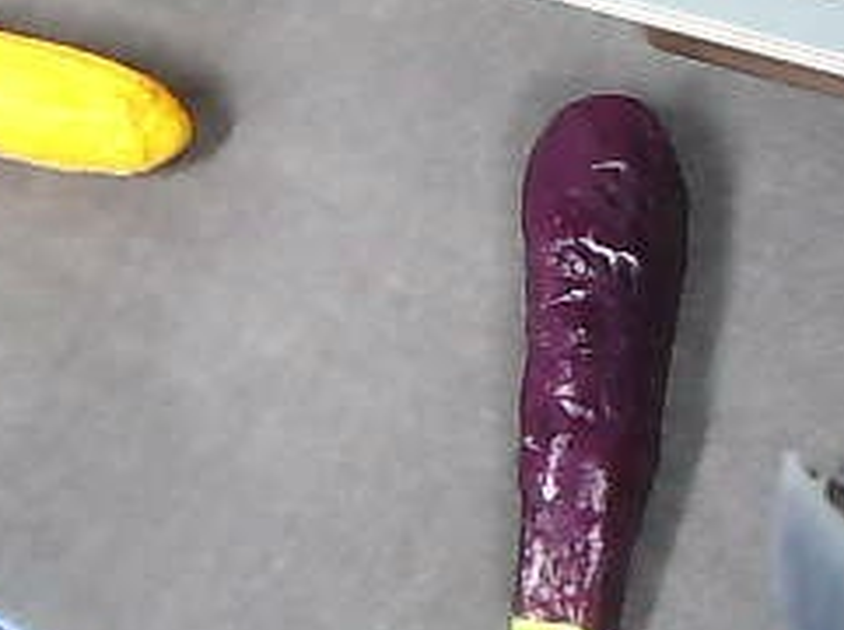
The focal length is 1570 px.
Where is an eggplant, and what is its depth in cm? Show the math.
Location: (604, 190)
Edges: (521, 411), (661, 415)
Size in pixels = sqrt((661 - 521)^2 + (415 - 411)^2) = 140 px
Real size: about 3.6 cm
Distance from the camera = focal length * real size / size in pixels = 1570 * 3.6 / 140 = 40.4 cm
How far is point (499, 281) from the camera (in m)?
0.465
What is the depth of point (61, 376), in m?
0.514
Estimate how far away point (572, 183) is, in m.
0.423
